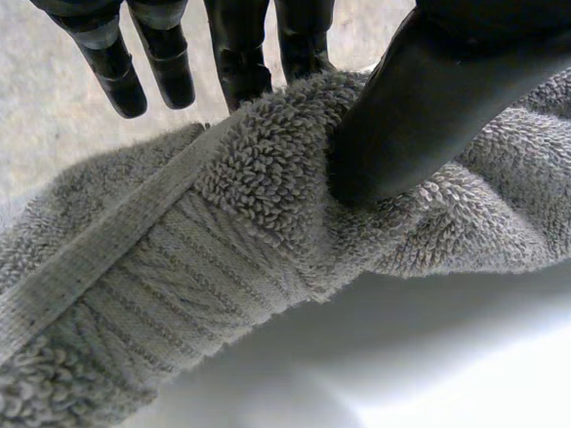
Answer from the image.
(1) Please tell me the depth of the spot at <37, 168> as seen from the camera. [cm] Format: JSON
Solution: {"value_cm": 61.0}
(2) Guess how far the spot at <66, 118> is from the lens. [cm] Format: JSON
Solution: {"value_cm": 61.2}
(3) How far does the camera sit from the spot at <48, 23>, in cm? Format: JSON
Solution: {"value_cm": 56.6}
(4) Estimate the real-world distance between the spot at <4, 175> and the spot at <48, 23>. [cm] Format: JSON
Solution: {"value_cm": 23.8}
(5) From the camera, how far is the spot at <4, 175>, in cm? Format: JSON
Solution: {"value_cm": 58.9}
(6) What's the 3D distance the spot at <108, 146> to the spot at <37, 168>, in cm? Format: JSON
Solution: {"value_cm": 11.2}
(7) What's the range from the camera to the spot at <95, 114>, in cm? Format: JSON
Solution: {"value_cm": 63.3}
